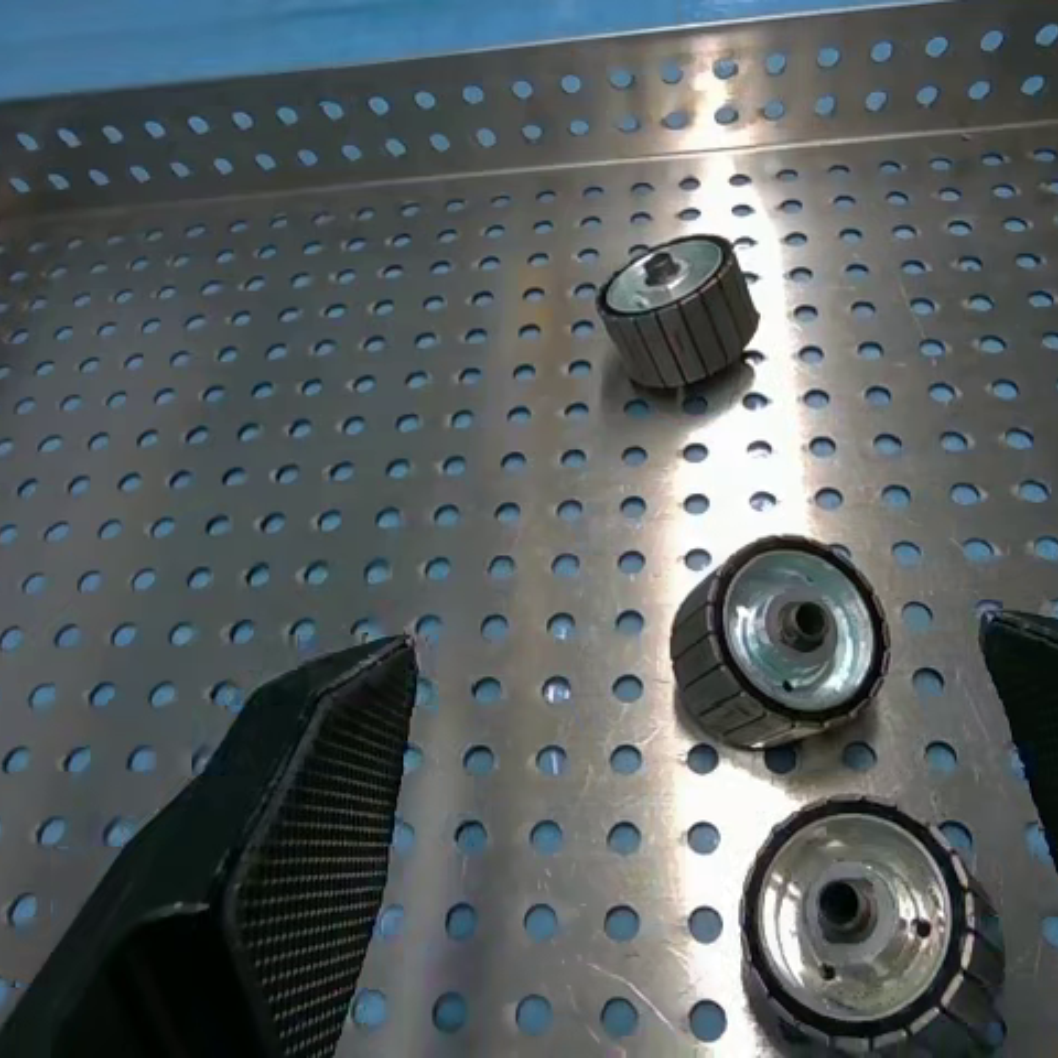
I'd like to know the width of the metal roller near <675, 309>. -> 3.5 cm
